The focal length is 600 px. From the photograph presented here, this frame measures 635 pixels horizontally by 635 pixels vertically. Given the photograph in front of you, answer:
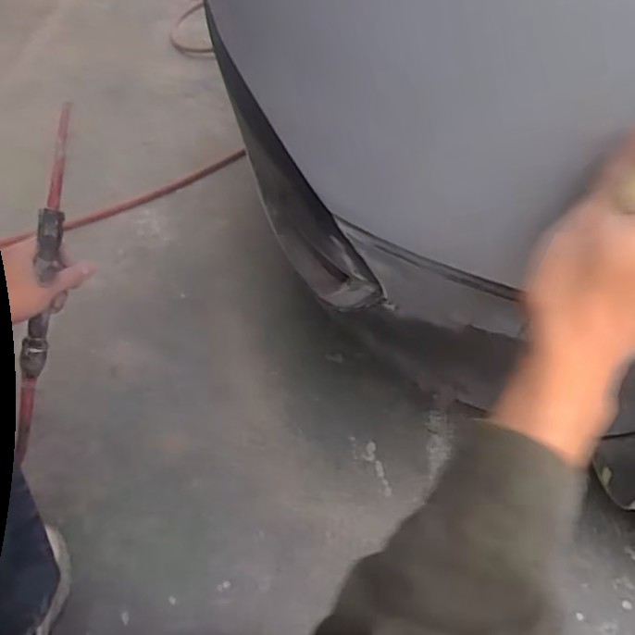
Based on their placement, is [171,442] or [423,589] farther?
[171,442]

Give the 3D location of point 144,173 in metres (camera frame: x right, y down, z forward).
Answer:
(-0.398, -0.332, 1.375)

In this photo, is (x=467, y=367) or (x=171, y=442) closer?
(x=467, y=367)

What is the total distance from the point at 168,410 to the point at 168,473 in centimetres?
11.4

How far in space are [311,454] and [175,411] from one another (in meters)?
0.245

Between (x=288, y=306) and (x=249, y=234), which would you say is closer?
(x=288, y=306)

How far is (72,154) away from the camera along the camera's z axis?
1.444m

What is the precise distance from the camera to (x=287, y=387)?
3.450 feet

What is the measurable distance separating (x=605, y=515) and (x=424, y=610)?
2.507 ft

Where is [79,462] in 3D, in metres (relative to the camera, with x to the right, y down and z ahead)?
(-0.379, 0.231, 0.949)

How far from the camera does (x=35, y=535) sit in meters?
0.690

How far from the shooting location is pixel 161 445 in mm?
981

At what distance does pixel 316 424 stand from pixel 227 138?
785 mm

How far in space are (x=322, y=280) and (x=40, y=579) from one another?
0.483 metres

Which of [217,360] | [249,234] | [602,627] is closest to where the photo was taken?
[602,627]

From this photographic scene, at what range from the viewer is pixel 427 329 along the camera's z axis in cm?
50.2

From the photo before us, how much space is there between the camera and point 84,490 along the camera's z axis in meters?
0.923

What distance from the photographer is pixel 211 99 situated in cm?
157.1

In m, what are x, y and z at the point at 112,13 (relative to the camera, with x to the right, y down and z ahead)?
(-0.665, -0.986, 1.933)

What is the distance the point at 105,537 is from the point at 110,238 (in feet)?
2.011

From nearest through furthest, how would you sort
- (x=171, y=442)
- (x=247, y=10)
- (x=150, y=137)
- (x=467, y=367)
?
(x=247, y=10) → (x=467, y=367) → (x=171, y=442) → (x=150, y=137)

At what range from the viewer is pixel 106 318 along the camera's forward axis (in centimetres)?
112.1

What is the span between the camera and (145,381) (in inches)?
41.32
